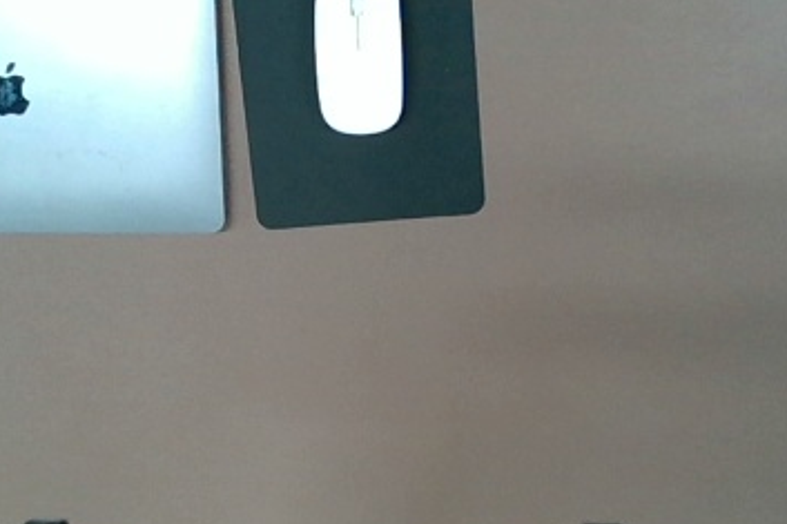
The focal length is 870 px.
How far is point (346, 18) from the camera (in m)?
0.588
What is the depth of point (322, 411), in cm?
64.9
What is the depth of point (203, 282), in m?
0.632
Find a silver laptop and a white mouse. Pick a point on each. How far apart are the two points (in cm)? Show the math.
Silver laptop: at (12, 76), depth ≈ 60.3 cm
White mouse: at (355, 7), depth ≈ 58.6 cm
Gap across the image ≈ 24.5 cm
Depth gap = 60.3 - 58.6 = 1.7 cm
Total distance = √(gap across the image² + depth gap²) = √(24.5² + 1.7²) = 24.6 cm
